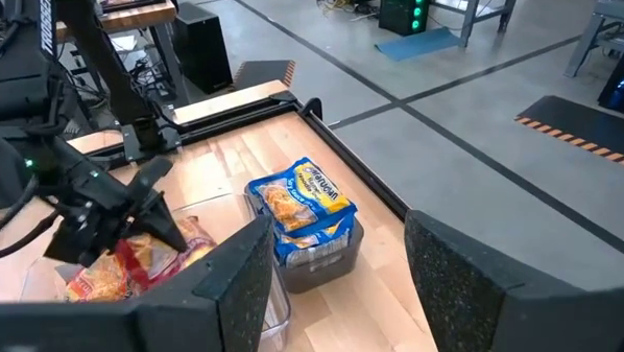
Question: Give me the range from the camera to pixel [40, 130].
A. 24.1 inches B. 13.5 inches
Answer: B

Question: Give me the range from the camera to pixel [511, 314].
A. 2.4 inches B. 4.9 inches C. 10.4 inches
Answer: A

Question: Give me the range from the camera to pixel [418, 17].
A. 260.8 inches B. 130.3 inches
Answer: B

